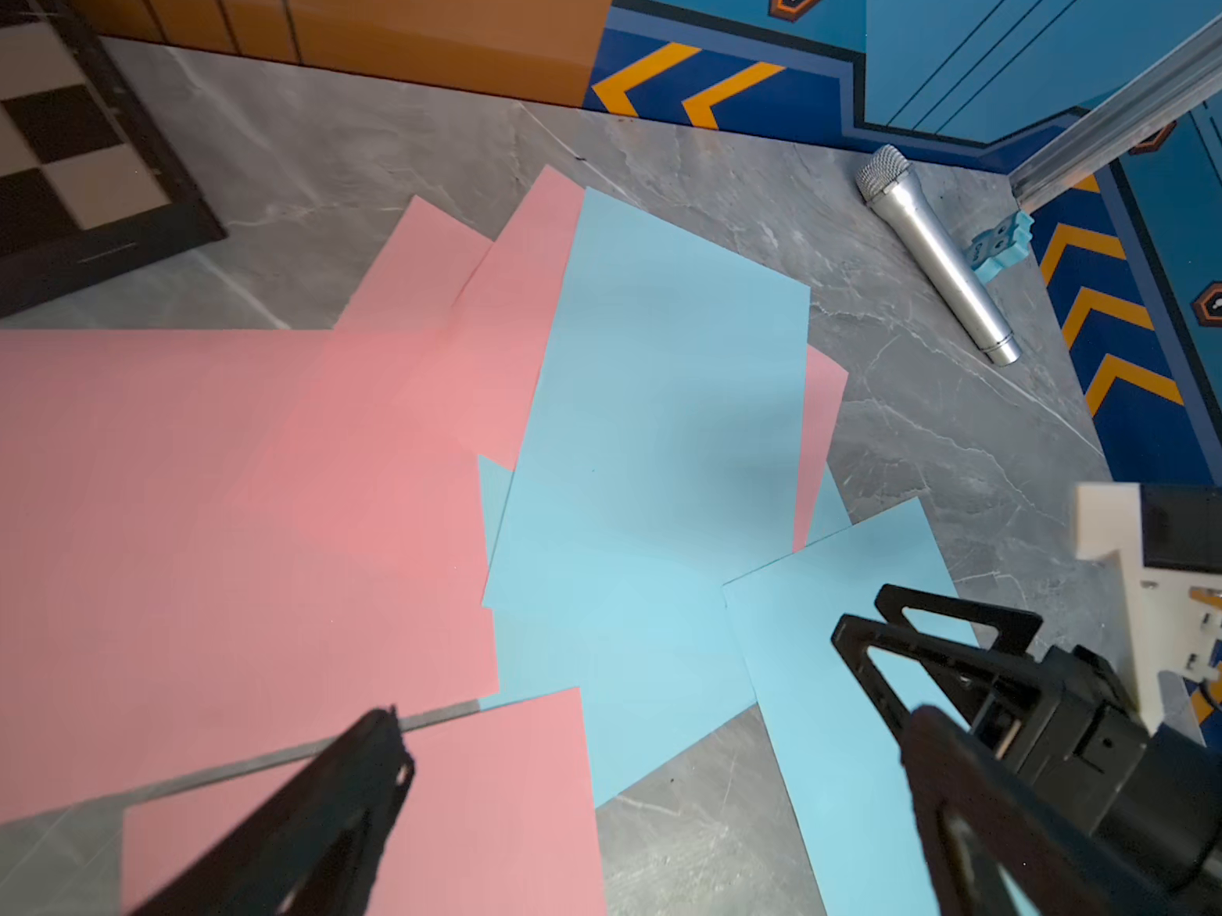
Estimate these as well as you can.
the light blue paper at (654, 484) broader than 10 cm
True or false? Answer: True.
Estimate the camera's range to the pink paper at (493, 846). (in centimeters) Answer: 28.0
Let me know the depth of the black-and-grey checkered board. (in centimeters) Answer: 24.6
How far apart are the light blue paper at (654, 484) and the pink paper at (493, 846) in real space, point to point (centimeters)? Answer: 21.2
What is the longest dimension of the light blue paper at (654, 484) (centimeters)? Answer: 35.9
